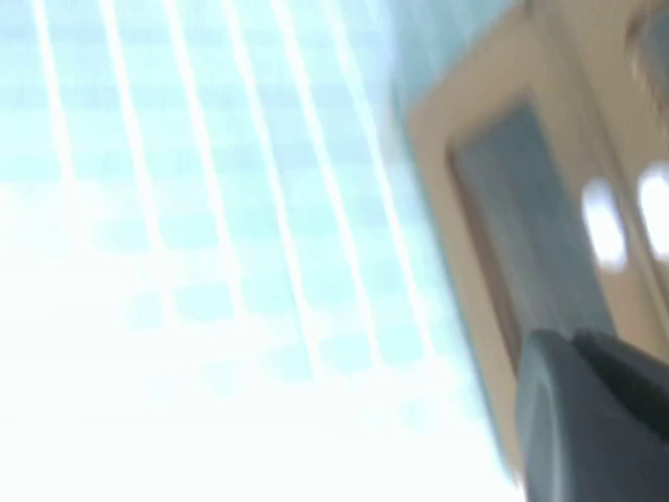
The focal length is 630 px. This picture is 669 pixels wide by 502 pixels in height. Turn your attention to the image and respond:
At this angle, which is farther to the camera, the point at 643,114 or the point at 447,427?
the point at 447,427

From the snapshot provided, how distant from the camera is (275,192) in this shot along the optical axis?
37.9cm

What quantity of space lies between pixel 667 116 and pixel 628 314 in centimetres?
9.5

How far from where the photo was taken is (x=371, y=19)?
0.433 metres

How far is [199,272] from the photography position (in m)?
0.353

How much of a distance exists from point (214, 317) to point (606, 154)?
0.717ft

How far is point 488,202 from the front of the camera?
1.233ft

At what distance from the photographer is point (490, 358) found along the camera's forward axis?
39.4cm

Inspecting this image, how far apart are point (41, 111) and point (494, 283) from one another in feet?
0.892

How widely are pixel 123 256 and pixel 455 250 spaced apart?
0.200m

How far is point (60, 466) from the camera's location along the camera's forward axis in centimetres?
30.8

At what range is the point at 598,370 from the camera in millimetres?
89

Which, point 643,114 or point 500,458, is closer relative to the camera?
point 643,114

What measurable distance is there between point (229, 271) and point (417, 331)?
127mm

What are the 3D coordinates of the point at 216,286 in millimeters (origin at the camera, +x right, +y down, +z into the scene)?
(-62, 16, 356)

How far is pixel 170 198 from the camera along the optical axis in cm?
35.4

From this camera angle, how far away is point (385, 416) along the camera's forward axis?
15.07 inches

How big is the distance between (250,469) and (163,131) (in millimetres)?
194

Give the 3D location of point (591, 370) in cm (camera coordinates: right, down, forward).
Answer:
(3.6, 1.5, 8.7)

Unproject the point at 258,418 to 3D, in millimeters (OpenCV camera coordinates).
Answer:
(-37, 89, 352)
